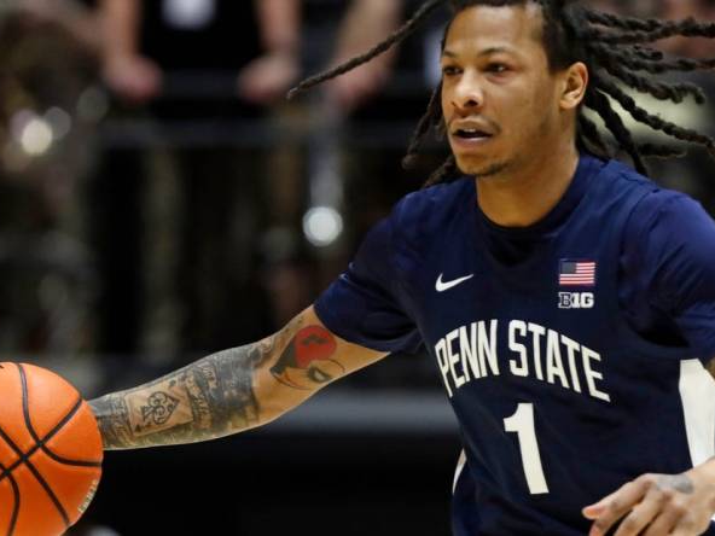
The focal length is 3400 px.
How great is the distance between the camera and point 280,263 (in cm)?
1600

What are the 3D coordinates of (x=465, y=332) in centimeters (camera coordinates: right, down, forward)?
(27, 16, 855)

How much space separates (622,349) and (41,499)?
153 centimetres

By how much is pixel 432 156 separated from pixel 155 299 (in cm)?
166

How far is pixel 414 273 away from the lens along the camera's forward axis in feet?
29.1

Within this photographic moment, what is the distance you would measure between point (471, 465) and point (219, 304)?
7467mm

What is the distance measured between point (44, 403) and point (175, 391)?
29.1 inches

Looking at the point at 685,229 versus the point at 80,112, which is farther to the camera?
the point at 80,112

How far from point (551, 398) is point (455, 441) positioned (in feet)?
21.5

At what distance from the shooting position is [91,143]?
16.7 m

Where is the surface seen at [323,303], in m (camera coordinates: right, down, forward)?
(-0.09, 0.10, 9.27)

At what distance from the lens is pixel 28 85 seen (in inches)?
673

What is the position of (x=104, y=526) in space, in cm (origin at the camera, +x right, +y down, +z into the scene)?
(-116, 118, 1555)

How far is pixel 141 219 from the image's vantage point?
1666 centimetres

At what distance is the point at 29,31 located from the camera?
16.9 m

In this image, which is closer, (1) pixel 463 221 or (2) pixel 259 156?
(1) pixel 463 221

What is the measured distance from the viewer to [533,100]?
324 inches

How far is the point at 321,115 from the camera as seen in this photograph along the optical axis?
55.2ft

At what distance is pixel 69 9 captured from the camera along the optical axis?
1743cm

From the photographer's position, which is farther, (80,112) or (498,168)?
(80,112)

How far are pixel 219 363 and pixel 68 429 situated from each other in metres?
0.87
